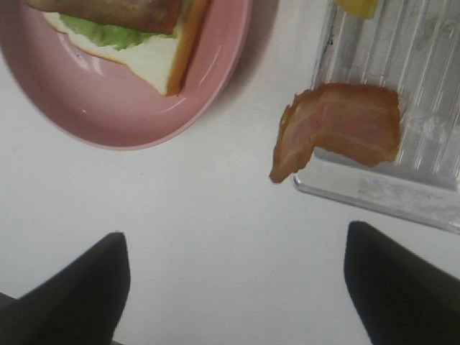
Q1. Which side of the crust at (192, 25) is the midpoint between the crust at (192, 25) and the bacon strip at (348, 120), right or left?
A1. right

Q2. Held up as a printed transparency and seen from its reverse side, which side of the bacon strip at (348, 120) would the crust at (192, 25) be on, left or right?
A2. right

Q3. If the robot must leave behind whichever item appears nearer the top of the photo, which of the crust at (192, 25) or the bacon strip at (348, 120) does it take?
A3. the bacon strip

